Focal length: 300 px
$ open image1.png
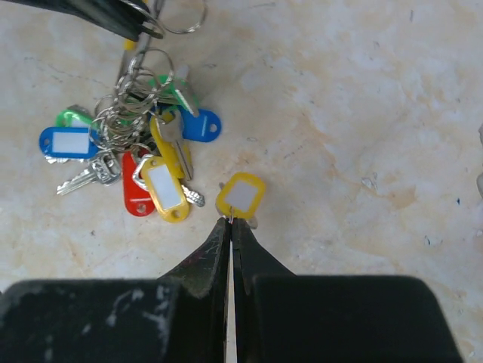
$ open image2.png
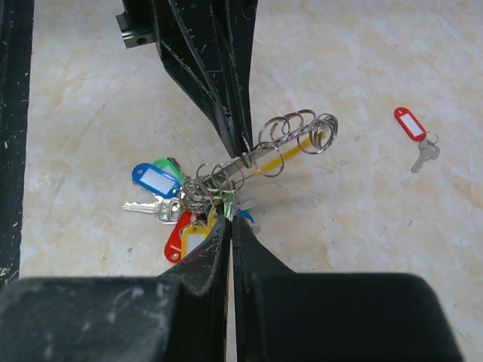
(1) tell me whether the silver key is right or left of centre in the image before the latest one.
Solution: left
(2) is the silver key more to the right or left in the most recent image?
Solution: right
